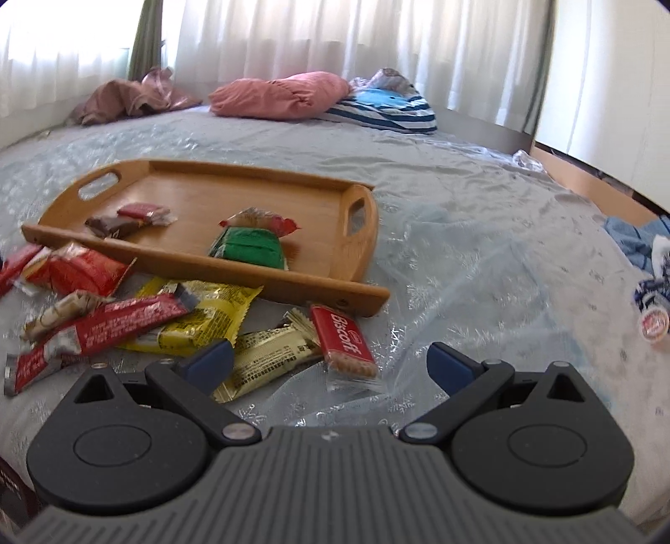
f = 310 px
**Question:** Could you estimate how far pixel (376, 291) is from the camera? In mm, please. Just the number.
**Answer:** 212

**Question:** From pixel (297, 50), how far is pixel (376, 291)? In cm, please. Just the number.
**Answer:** 168.8

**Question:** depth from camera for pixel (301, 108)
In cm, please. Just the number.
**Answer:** 101.4

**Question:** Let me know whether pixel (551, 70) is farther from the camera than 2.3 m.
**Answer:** No.

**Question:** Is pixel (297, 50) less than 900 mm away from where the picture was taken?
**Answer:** No.

